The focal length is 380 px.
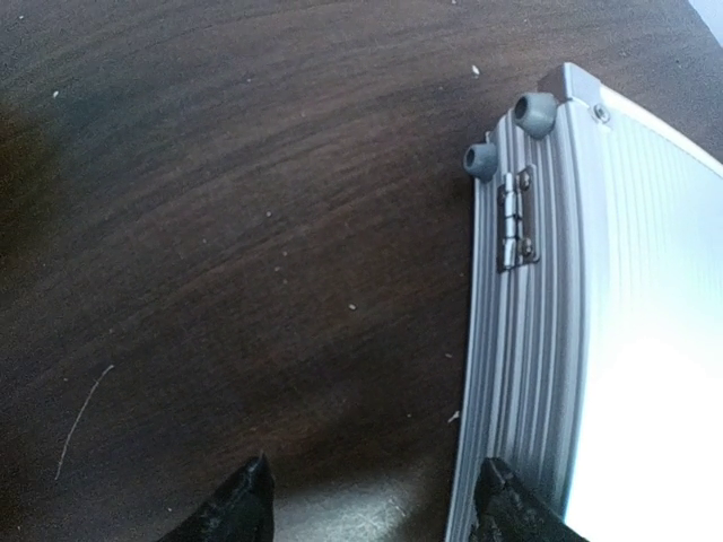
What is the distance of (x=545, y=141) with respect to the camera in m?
0.097

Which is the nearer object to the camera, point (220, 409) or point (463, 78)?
point (220, 409)

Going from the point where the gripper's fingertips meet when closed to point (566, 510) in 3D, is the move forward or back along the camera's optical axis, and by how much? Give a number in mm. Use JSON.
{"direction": "back", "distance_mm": 21}

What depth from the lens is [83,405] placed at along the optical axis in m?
0.104

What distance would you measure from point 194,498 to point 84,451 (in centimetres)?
4.5

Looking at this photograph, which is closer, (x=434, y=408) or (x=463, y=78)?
(x=434, y=408)

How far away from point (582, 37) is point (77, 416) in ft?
1.124

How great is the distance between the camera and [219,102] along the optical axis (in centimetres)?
13.2

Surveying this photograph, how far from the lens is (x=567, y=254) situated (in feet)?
0.281

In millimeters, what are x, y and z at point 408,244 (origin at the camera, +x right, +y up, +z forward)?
(14, 14, 140)

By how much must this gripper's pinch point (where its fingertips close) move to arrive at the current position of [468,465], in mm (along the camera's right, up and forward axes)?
(32, -10, 24)

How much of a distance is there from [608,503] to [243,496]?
9.1 centimetres

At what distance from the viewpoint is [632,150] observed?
93 mm

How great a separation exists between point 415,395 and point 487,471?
0.048 m

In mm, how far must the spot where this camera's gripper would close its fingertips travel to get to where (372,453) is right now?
33

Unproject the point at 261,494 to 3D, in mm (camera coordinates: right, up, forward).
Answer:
(-28, -54, 84)

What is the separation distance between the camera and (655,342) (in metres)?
0.084

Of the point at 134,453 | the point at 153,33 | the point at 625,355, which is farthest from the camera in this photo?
the point at 153,33

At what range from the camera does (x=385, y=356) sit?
13.2cm

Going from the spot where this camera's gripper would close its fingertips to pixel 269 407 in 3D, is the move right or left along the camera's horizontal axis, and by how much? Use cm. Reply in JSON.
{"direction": "left", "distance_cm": 3.5}

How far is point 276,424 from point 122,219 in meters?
0.092

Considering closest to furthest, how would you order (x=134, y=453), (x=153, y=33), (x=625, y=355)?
(x=625, y=355) → (x=134, y=453) → (x=153, y=33)

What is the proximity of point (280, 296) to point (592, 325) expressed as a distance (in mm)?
96

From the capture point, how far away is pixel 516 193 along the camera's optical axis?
0.354 feet

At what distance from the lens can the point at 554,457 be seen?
7.8 cm

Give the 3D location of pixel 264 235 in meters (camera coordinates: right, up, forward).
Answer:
(-0.037, 0.016, 0.129)

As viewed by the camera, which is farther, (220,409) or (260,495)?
(220,409)
